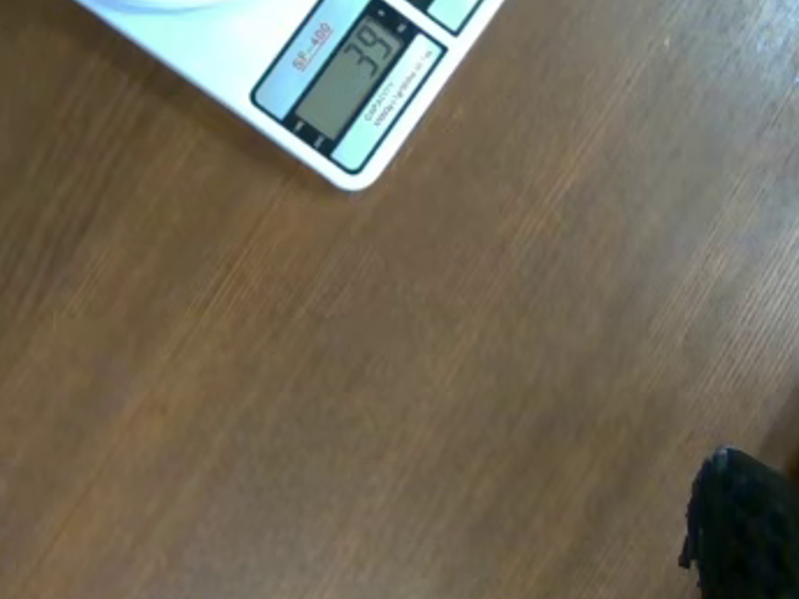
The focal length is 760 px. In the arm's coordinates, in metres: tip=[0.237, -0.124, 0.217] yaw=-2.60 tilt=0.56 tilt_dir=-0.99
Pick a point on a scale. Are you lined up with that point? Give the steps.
Scale: pixel (317, 19)
Going straight down, the gripper lands at: (360, 351)
Offset right in the picture ~ -0.019 m
Offset up in the picture ~ 0.137 m
Picture right, in the arm's axes = (cos(yaw), sin(yaw)) = (cos(-2.60), sin(-2.60)) = (-0.857, -0.516)
Picture up, in the arm's axes = (-sin(yaw), cos(yaw)) = (0.516, -0.857)
Move = offset right * picture right + offset up * picture up = -0.019 * (-0.857, -0.516) + 0.137 * (0.516, -0.857) = (0.087, -0.108) m
New position = tip + move = (0.237, -0.124) + (0.087, -0.108) = (0.324, -0.232) m
Distance to move = sqrt(0.087**2 + (-0.108)**2) = 0.139 m
Lined up (within 0.02 m)? 0.139 >= 0.02, so no
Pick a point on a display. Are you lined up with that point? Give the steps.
Display: pixel (368, 52)
Going straight down, the gripper lands at: (360, 351)
Offset right in the picture ~ 0.002 m
Offset up in the picture ~ 0.125 m
Picture right, in the arm's axes = (cos(yaw), sin(yaw)) = (cos(-2.60), sin(-2.60)) = (-0.857, -0.516)
Picture up, in the arm's axes = (-sin(yaw), cos(yaw)) = (0.516, -0.857)
Move = offset right * picture right + offset up * picture up = 0.002 * (-0.857, -0.516) + 0.125 * (0.516, -0.857) = (0.063, -0.108) m
New position = tip + move = (0.237, -0.124) + (0.063, -0.108) = (0.300, -0.232) m
Distance to move = sqrt(0.063**2 + (-0.108)**2) = 0.125 m
Lined up (within 0.02 m)? 0.125 >= 0.02, so no
